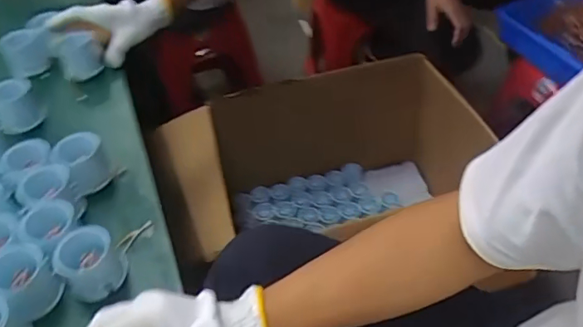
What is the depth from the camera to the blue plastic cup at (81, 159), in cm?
57.0
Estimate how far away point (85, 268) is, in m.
0.449
